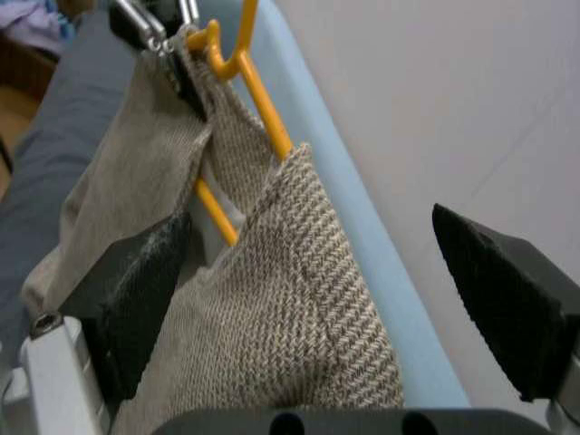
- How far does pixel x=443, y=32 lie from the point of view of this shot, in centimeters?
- Close to 61.2 cm.
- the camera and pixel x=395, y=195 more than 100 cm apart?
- no
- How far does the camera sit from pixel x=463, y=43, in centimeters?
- Estimated at 57.7 cm.
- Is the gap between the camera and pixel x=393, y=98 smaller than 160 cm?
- yes
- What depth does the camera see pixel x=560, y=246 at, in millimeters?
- The depth is 427 mm.
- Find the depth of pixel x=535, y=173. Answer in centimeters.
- Pixel x=535, y=173 sits about 46.2 cm away.
